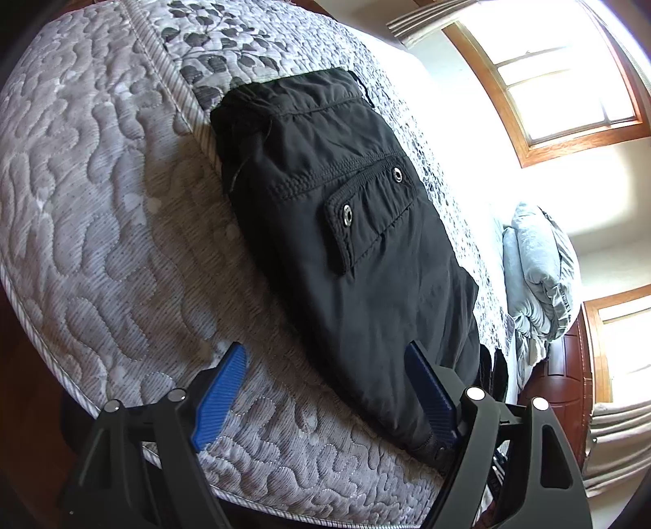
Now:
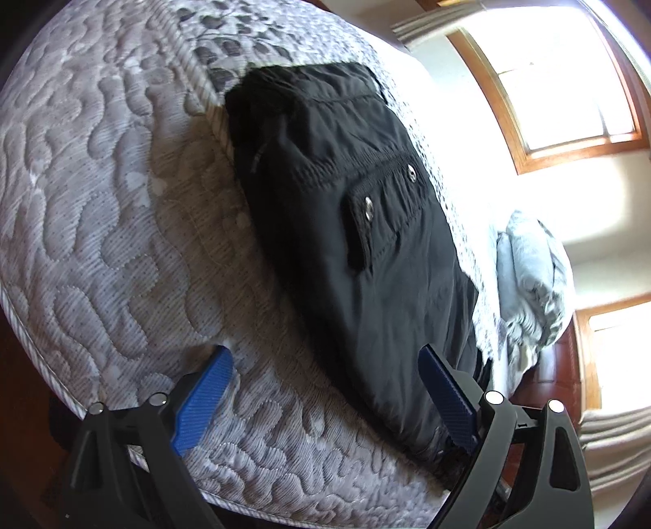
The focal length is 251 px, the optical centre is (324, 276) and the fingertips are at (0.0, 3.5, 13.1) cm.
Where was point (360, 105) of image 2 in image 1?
[341, 111]
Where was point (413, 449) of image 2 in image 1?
[411, 446]
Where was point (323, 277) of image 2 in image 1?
[302, 283]
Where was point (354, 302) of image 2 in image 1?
[335, 304]
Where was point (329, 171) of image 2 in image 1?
[304, 183]
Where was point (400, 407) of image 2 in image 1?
[391, 404]
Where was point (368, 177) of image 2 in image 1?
[348, 183]
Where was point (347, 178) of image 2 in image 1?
[325, 186]
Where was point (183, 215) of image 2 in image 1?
[177, 230]
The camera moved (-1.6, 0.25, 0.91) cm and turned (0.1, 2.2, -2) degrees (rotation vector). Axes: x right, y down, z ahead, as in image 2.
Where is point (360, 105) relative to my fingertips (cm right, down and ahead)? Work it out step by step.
Same point in image 1: (341, 111)
Lens distortion: too large to triangulate
Depth ≈ 15.6 cm
Right of the camera ≈ 2.7 cm
Down from the camera ≈ -12.9 cm
From the fingertips = (right, down, depth) - fingertips = (2.7, -12.9, 15.6) - (0.0, 3.5, 13.1) = (2.7, -16.4, 2.5) cm
Between the fingers? no
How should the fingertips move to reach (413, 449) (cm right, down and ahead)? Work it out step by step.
Same point in image 1: (411, 446)
Lens distortion: too large to triangulate
Depth ≈ 21.7 cm
Right of the camera ≈ 10.0 cm
Down from the camera ≈ 19.4 cm
From the fingertips = (right, down, depth) - fingertips = (10.0, 19.4, 21.7) - (0.0, 3.5, 13.1) = (10.0, 15.9, 8.6) cm
Between the fingers? no
